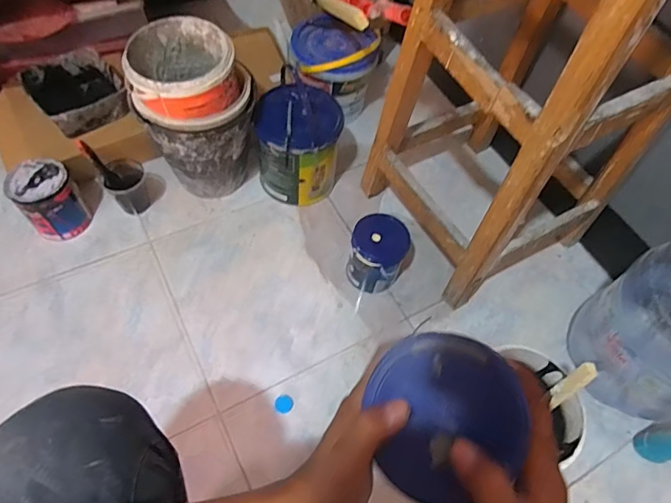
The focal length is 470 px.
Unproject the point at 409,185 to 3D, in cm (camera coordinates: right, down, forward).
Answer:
(14.5, -12.8, 89.9)

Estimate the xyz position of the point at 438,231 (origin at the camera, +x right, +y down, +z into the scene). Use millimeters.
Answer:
(195, -38, 876)

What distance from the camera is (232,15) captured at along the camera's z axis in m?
1.46

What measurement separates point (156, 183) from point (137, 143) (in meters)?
0.10

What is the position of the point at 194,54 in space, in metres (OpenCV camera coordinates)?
(-0.269, -0.376, 0.900)

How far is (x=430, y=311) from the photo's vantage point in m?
0.95

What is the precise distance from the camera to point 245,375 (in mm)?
859

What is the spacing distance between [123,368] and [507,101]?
76.4 cm

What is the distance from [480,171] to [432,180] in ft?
0.46

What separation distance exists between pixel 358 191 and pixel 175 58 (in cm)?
46.4

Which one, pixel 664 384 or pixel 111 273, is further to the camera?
pixel 111 273

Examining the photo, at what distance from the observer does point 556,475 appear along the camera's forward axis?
315 mm

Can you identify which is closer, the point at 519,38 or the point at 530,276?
the point at 519,38

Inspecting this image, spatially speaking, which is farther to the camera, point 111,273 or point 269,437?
point 111,273

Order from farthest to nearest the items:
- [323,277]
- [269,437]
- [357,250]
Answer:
[323,277] → [357,250] → [269,437]

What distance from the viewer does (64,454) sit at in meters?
0.36

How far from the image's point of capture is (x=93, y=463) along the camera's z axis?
369 millimetres

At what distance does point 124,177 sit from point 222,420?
528mm

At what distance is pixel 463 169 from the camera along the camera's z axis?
45.47 inches

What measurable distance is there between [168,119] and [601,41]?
66.0 cm

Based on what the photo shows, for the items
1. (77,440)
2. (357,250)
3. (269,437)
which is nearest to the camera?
(77,440)

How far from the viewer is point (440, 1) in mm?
664

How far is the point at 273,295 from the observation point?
94.5cm
